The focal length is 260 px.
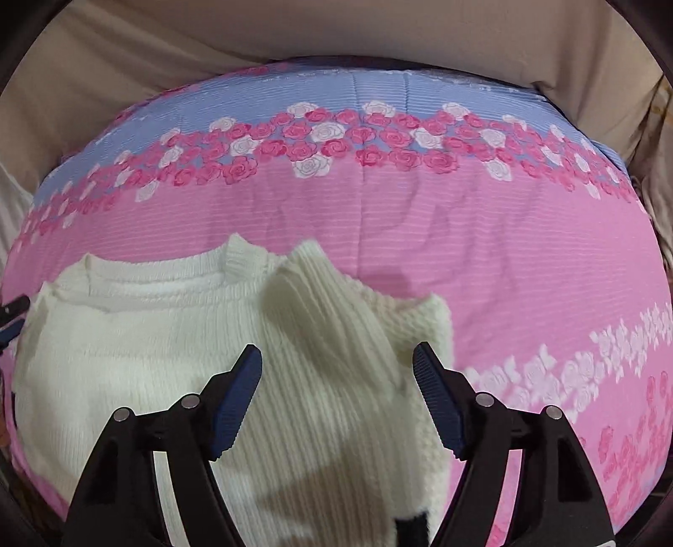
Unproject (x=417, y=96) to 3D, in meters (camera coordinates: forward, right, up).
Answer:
(0.261, 0.103, 0.240)

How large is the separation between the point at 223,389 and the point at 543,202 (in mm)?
306

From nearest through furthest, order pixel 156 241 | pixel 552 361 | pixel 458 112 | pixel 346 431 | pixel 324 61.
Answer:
pixel 346 431 → pixel 552 361 → pixel 156 241 → pixel 458 112 → pixel 324 61

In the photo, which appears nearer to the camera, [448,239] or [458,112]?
[448,239]

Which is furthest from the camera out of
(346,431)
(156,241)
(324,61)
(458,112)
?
(324,61)

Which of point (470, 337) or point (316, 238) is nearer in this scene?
point (470, 337)

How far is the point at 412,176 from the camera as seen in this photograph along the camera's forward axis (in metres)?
0.21

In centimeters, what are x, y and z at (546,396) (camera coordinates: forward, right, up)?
(13.2, 15.4, -8.3)

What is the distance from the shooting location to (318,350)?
127 millimetres

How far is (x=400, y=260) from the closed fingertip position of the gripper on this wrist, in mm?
84

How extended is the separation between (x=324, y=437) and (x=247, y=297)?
0.10 m

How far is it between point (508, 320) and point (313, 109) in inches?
11.67

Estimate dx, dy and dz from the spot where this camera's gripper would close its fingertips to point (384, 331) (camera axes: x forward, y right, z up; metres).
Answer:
(0.002, 0.023, 0.012)

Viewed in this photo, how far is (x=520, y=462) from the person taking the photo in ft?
0.38

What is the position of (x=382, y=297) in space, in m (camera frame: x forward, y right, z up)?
(0.149, 0.026, -0.008)

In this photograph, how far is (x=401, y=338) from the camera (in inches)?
5.09

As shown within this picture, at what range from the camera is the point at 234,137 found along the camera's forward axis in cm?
24.6

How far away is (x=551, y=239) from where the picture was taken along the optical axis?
18.2 cm

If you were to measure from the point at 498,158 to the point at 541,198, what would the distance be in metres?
0.06

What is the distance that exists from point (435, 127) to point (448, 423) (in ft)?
0.94

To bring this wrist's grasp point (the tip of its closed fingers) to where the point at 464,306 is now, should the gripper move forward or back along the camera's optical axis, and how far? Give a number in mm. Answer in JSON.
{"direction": "forward", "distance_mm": 34}

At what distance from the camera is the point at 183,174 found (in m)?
0.23

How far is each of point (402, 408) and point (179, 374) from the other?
130 millimetres

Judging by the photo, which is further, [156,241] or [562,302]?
[156,241]

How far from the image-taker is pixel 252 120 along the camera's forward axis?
0.26 m

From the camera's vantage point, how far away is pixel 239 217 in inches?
7.85

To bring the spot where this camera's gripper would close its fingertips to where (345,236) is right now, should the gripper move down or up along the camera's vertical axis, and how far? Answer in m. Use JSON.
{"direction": "up", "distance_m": 0.071}
